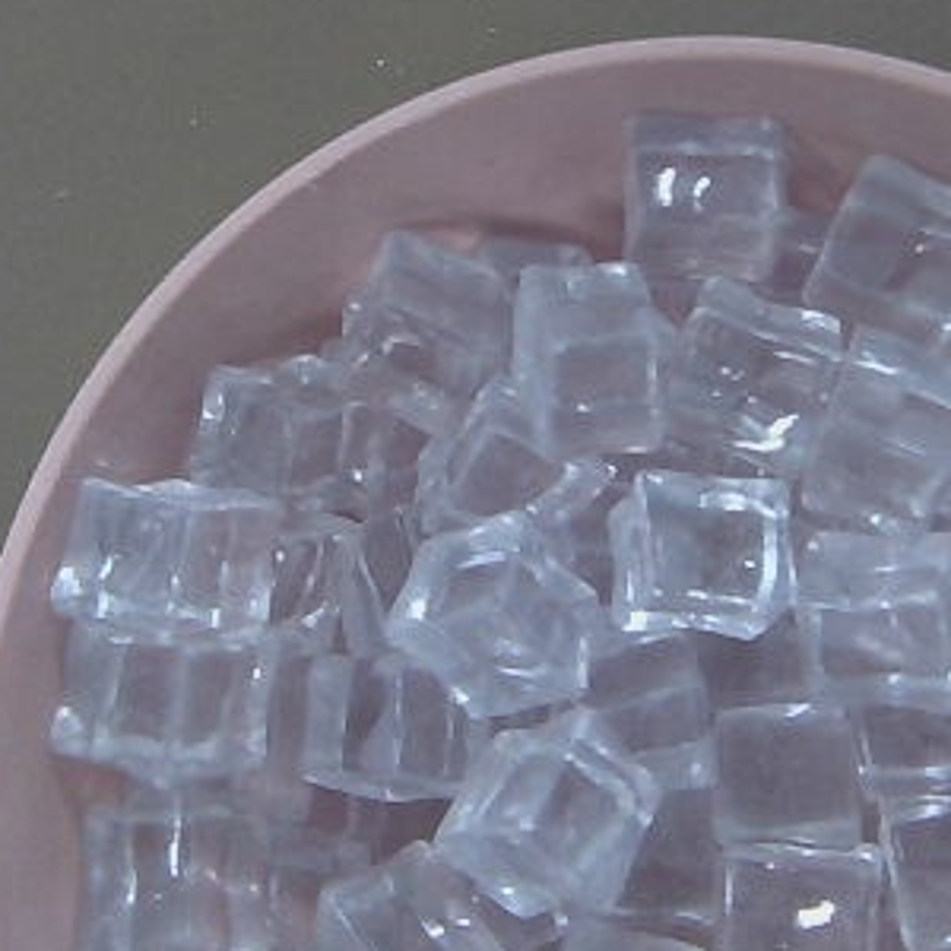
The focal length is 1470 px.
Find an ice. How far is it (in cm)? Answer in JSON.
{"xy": [698, 556], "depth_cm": 22.7}
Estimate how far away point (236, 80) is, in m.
0.326
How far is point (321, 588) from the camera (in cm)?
22.4
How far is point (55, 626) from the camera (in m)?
0.207
